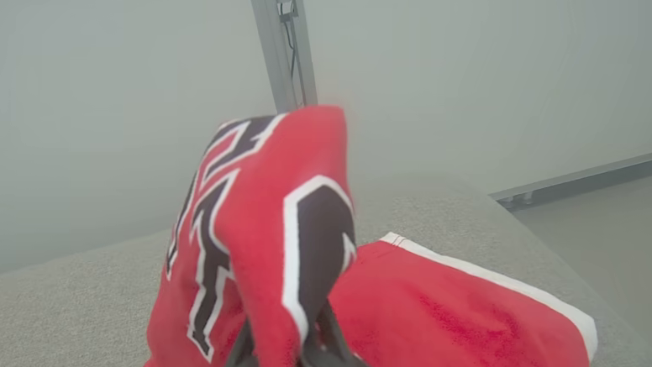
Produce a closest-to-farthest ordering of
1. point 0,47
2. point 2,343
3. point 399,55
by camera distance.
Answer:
1. point 2,343
2. point 0,47
3. point 399,55

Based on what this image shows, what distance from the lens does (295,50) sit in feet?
2.040

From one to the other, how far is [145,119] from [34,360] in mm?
410

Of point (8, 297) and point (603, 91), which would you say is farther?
point (603, 91)

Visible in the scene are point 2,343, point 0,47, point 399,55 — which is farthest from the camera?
point 399,55

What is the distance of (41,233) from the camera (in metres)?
0.644

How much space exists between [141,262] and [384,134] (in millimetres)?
476

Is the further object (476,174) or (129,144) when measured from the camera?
(476,174)

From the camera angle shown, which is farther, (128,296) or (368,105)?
(368,105)

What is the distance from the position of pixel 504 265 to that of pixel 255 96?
0.445 m

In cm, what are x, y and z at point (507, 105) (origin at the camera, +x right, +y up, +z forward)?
(29.6, 12.6, 73.1)

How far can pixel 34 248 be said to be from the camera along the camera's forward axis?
2.149 ft

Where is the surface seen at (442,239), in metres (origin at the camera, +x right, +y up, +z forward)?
(0.091, -0.045, 0.334)

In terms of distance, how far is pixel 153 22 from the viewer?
551 mm

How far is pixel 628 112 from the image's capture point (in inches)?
30.80

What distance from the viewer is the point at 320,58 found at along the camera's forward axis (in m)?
0.634

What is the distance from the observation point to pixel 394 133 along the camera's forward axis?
0.723 m

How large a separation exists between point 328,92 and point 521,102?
0.323 meters

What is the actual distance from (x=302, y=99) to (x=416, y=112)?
191 mm

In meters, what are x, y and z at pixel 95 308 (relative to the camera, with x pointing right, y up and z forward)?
(-0.183, -0.099, 0.305)

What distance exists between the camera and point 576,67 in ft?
2.331

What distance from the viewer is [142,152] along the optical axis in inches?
24.67

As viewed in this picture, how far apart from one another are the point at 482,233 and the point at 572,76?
0.510 meters
